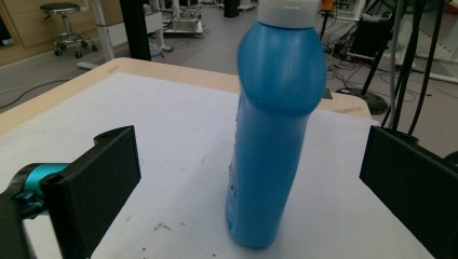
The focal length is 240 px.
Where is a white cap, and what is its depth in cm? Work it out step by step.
Position in the image: (285, 13)
Edges: (258, 14), (317, 14)
Apparent size = 317 - 258 = 59 px
Physical size ≈ 3.2 cm
Distance = focal length × physical size / apparent size = 240 × 3.2 / 59 = 13.0 cm
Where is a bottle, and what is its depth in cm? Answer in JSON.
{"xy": [280, 57], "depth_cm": 12.1}
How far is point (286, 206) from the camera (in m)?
0.24
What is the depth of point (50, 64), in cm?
214.2
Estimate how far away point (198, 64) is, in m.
2.24
